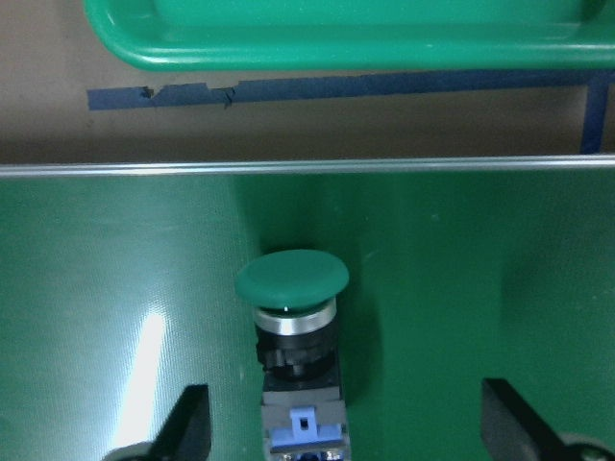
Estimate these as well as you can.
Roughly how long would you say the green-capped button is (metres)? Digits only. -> 0.039
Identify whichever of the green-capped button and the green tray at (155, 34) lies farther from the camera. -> green tray
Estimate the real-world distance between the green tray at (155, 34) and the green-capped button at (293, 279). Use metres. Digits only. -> 0.128
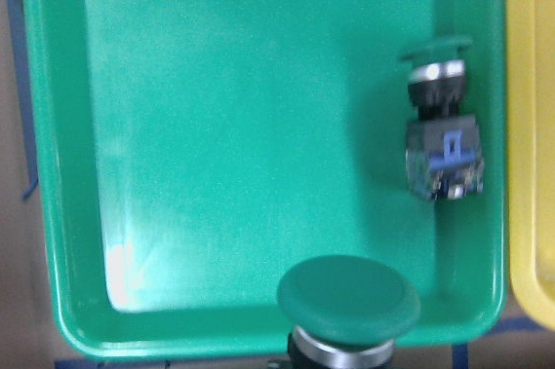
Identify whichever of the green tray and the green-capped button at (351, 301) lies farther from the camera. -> green tray
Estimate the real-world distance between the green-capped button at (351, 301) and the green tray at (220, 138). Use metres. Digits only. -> 0.164
